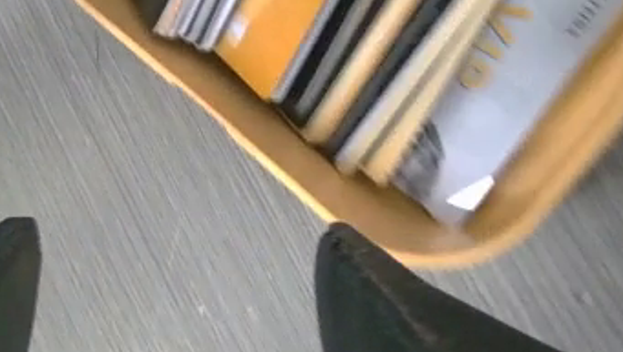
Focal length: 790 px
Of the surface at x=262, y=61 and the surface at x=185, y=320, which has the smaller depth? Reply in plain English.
I'd say the surface at x=262, y=61.

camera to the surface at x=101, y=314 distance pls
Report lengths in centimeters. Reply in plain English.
Estimated at 33.1 cm.

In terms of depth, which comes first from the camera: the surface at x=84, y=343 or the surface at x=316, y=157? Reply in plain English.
The surface at x=316, y=157, it seems.

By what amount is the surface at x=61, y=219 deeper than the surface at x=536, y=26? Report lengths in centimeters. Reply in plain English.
Around 11.6 cm deeper.

